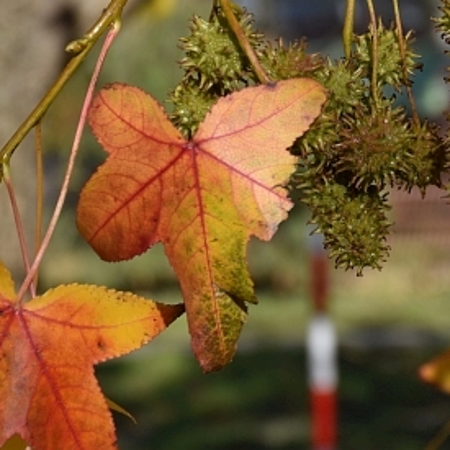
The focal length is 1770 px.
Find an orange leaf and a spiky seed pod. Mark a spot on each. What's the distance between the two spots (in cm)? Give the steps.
Orange leaf: pixel (197, 193), depth ≈ 61.1 cm
Spiky seed pod: pixel (351, 223), depth ≈ 63.8 cm
Difference in the image plane ≈ 5.3 cm
Depth difference = 63.8 - 61.1 = 2.7 cm
Distance = √(difference in the image plane² + depth difference²) = √(5.3² + 2.7²) = 5.9 cm
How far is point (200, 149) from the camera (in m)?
0.611
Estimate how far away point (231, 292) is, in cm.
60.7
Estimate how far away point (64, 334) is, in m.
0.622
